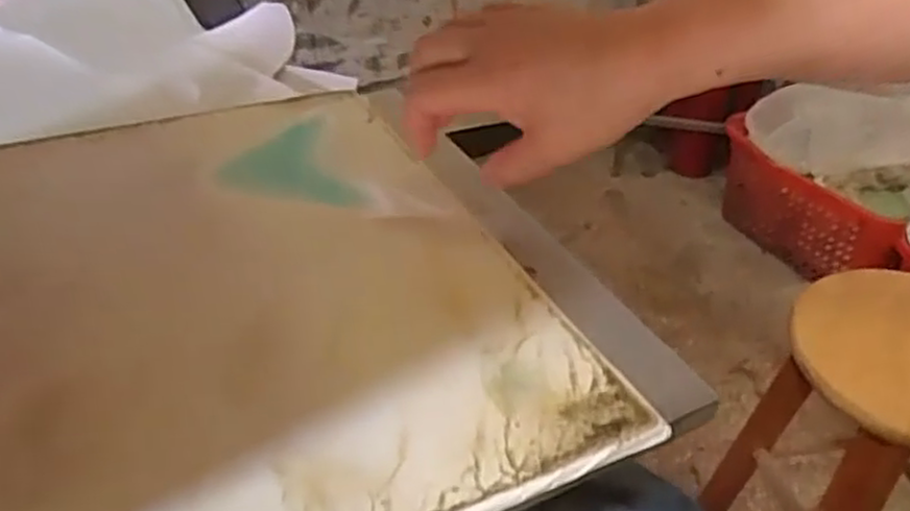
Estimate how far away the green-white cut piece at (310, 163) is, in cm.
46.4
